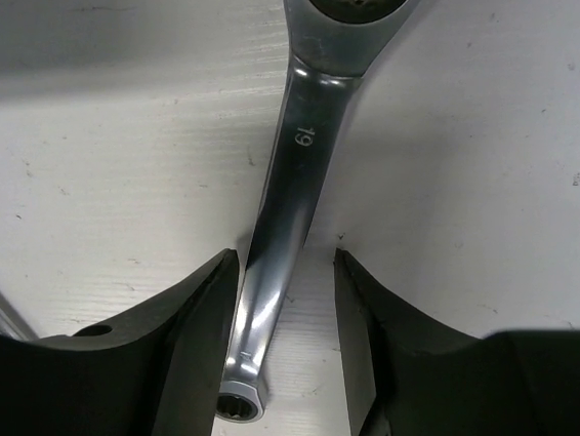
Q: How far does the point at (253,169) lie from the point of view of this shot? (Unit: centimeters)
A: 13.2 centimeters.
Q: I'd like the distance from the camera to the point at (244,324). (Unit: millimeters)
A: It's about 171 millimeters away.
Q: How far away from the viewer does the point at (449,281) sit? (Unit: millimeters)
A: Looks like 147 millimeters.
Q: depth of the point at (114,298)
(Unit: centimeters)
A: About 18.2 centimeters from the camera.
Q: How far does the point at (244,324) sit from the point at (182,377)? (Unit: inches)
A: ~3.6 inches
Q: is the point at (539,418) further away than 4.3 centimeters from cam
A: nope
